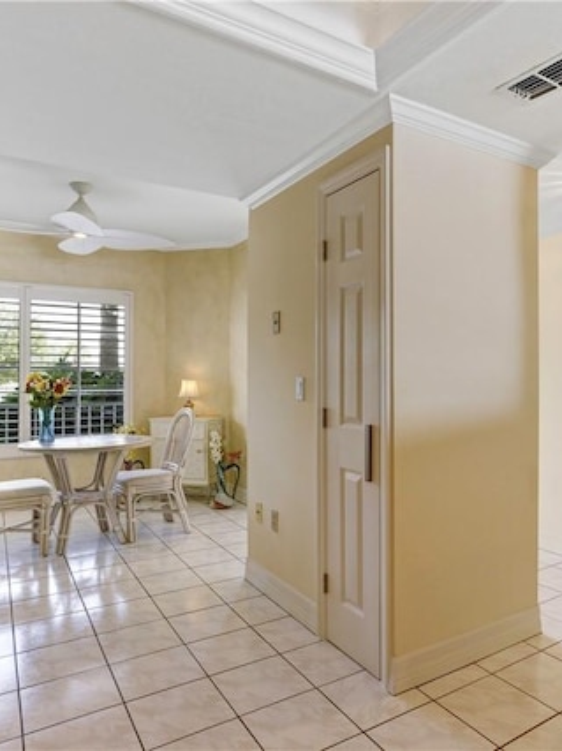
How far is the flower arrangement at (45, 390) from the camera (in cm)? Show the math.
Edge pixels: (24, 387), (70, 387)
Actual span: about 35.4 cm
Apparent span = 70 - 24 = 46 px
Focal length: about 570 px
Distance = focal length * actual span / apparent span = 570 * 35.4 / 46 = 438.7 cm
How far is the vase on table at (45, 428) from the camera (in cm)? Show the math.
Edge pixels: (45, 406), (47, 445)
Actual span: about 29.2 cm
Apparent span = sqrt((47 - 45)^2 + (445 - 406)^2) = 39 px
Distance = focal length * actual span / apparent span = 570 * 29.2 / 39 = 426.8 cm
